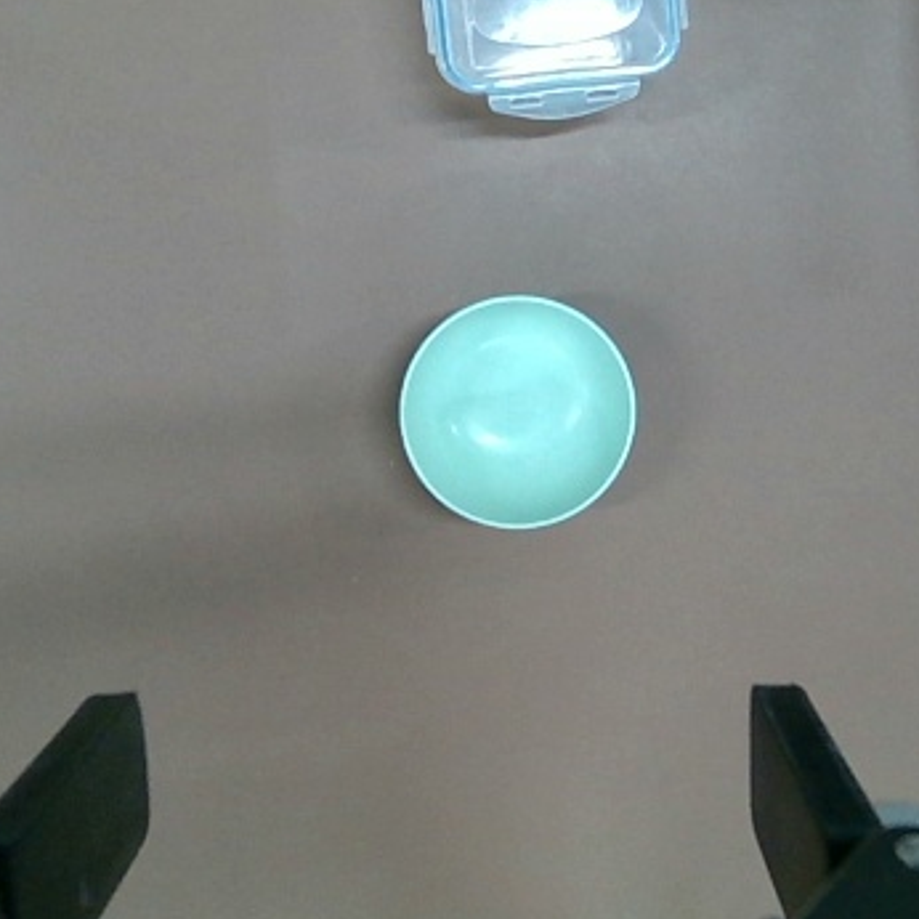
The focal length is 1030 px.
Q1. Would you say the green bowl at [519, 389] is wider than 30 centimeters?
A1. no

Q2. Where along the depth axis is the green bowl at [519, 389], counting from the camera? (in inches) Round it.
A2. 24 inches

